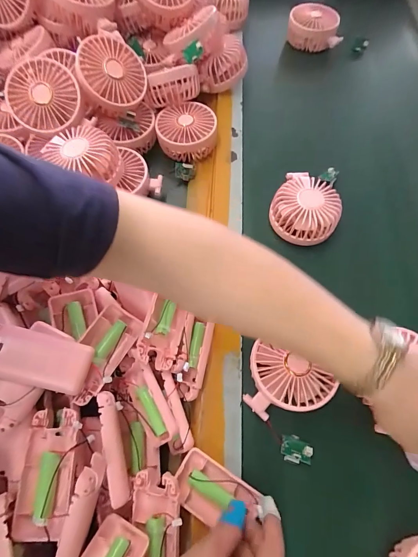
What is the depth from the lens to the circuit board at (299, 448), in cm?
30.8
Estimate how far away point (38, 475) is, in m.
0.26
